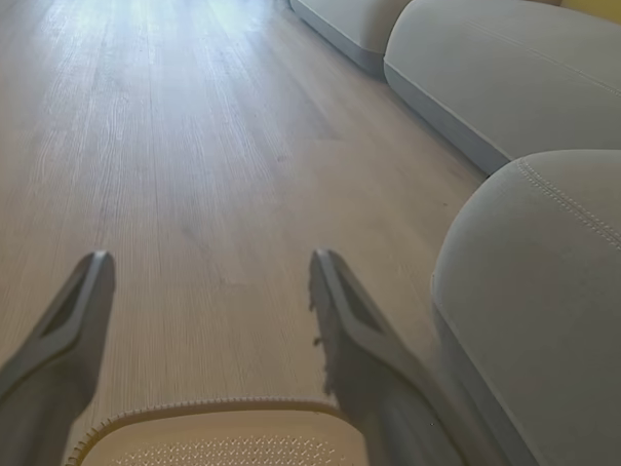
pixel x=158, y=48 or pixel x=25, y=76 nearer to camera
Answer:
Pixel x=25, y=76
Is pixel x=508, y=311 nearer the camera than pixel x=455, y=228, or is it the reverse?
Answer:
Pixel x=508, y=311
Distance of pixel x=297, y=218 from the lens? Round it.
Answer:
About 108 cm
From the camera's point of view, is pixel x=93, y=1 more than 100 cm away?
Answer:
Yep
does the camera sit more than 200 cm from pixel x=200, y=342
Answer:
Nope
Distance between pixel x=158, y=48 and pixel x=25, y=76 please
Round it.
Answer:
About 57 cm
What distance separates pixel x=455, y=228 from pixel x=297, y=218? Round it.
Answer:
About 42 cm
